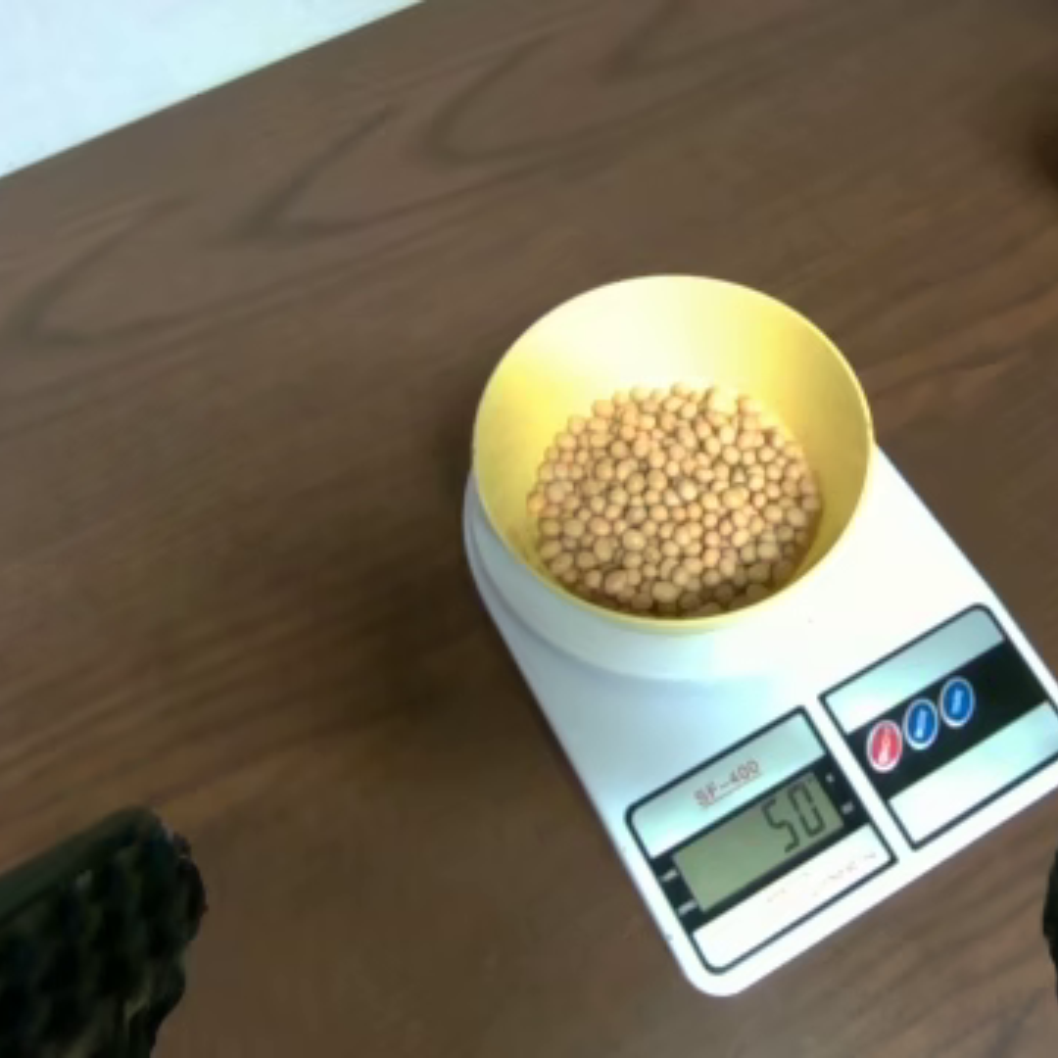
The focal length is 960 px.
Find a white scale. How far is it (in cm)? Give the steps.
Position in the image: (812, 745)
Edges: (570, 758), (945, 533)
Apparent size = √((945 − 570)² + (758 − 533)²) = 437 px
Physical size ≈ 15.2 cm
Distance from the camera = focal length × physical size ÷ apparent size = 960 × 15.2 ÷ 437 = 33.4 cm
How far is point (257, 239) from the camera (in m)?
0.439
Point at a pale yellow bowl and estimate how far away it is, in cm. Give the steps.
Position in the image: (662, 327)
Edges: (525, 334), (817, 561)
Apparent size = √((817 − 525)² + (561 − 334)²) = 370 px
Physical size ≈ 11.7 cm
Distance from the camera = focal length × physical size ÷ apparent size = 960 × 11.7 ÷ 370 = 30.4 cm
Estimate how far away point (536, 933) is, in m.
0.304
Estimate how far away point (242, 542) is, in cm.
36.9
